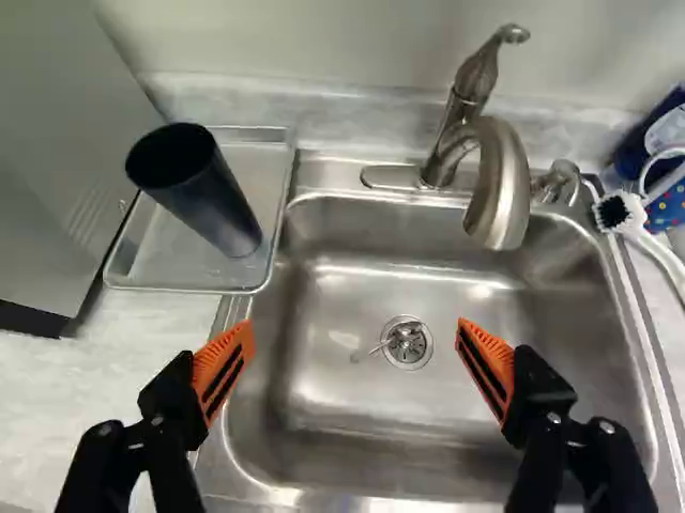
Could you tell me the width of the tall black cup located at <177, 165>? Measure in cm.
Approx. 7.9cm
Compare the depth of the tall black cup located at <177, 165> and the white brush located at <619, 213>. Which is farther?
The white brush
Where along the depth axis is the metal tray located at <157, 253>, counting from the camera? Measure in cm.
Approx. 39.0cm
